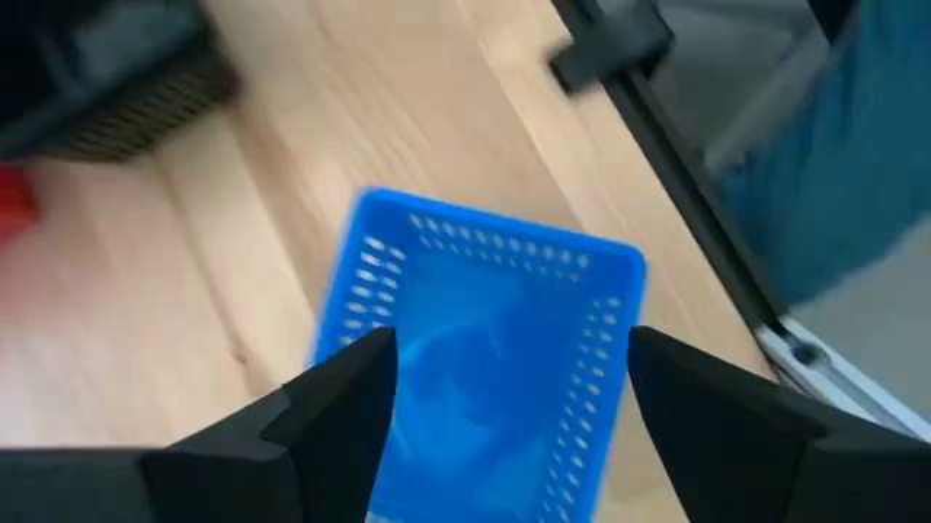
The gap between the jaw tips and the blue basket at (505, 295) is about 12.7 cm.
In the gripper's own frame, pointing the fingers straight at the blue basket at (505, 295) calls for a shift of 0.8 cm to the right and 3.9 cm down.
